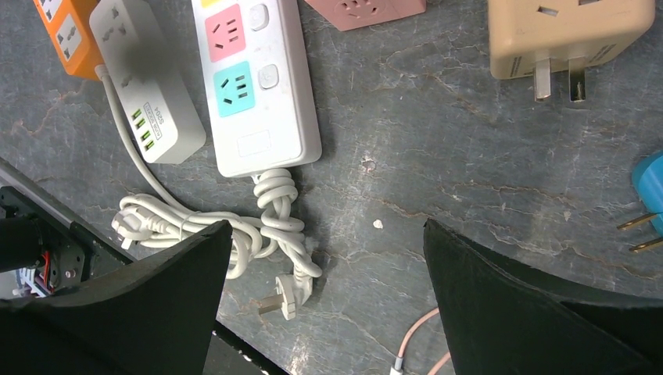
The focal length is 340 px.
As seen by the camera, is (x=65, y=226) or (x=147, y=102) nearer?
(x=147, y=102)

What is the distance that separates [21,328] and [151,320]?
36 millimetres

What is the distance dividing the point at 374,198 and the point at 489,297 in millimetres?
150

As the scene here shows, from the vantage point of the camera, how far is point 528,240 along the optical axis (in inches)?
7.75

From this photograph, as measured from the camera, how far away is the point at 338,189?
0.812ft

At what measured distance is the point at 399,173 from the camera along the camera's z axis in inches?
8.95

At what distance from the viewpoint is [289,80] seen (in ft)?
0.73

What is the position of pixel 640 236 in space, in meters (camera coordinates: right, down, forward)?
(0.162, 0.025, 0.175)

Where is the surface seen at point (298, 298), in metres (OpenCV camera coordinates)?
(-0.023, 0.080, 0.245)

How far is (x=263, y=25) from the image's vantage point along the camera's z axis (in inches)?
9.02

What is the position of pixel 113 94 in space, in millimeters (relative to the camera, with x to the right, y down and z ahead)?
(-218, -95, 337)

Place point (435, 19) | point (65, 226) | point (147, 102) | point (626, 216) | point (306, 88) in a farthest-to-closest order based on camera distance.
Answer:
1. point (65, 226)
2. point (147, 102)
3. point (306, 88)
4. point (435, 19)
5. point (626, 216)

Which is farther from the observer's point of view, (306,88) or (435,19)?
(306,88)

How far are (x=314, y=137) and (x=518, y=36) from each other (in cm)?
13.4

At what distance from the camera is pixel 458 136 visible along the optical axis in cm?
21.0

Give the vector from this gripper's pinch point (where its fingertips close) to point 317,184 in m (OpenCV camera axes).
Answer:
(-0.008, -0.020, 0.105)

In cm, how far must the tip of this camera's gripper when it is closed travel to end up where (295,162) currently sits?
9.3

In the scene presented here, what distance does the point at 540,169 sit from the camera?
19.2cm

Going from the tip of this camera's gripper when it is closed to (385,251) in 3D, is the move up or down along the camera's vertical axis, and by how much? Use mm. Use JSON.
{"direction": "down", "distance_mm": 26}

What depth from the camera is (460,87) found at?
0.680ft

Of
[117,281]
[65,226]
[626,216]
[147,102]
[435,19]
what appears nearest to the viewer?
[117,281]

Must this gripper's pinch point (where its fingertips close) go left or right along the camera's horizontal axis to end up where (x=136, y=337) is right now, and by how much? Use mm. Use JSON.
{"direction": "left", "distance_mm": 44}

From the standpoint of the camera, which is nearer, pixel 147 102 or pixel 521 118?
pixel 521 118

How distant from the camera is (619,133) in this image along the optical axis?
17.6 cm

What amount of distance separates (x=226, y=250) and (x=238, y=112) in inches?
5.19

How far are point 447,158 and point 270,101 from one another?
0.406ft

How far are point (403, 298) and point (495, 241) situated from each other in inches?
2.83
